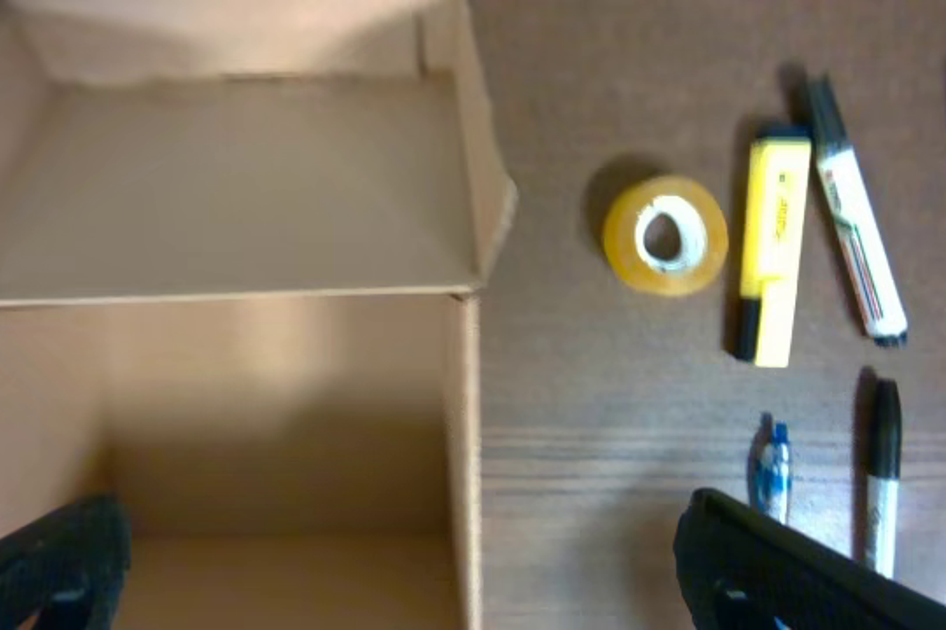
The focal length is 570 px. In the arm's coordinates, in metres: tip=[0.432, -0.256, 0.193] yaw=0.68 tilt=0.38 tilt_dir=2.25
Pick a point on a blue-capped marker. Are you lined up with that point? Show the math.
Blue-capped marker: at (771, 469)
Going straight down, the gripper lands at: (412, 351)
Error right in the image ≈ 0.190 m
Error up in the image ≈ -0.061 m
Image right, in the arm's axes = (cos(yaw), sin(yaw)) = (cos(0.68), sin(0.68)) = (0.778, 0.629)
Image up, in the arm's axes = (-sin(yaw), cos(yaw)) = (-0.629, 0.778)
Move = error right × image right + error up × image up = 0.190 × (0.778, 0.629) + (-0.061) × (-0.629, 0.778) = (0.186, 0.072) m
New position = tip + move = (0.432, -0.256) + (0.186, 0.072) = (0.618, -0.184) m
Length of the move = √(0.186² + 0.072²) = 0.199 m
Lined up (within 0.02 m)? 0.199 ≥ 0.02, so no
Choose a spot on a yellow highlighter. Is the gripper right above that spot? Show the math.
Yellow highlighter: at (775, 189)
Going straight down, the gripper lands at: (412, 351)
Error right in the image ≈ 0.175 m
Error up in the image ≈ 0.082 m
Image right, in the arm's axes = (cos(yaw), sin(yaw)) = (cos(0.68), sin(0.68)) = (0.778, 0.629)
Image up, in the arm's axes = (-sin(yaw), cos(yaw)) = (-0.629, 0.778)
Move = error right × image right + error up × image up = 0.175 × (0.778, 0.629) + 0.082 × (-0.629, 0.778) = (0.085, 0.174) m
New position = tip + move = (0.432, -0.256) + (0.085, 0.174) = (0.517, -0.082) m
Length of the move = √(0.085² + 0.174²) = 0.194 m
Lined up (within 0.02 m)? 0.194 ≥ 0.02, so no
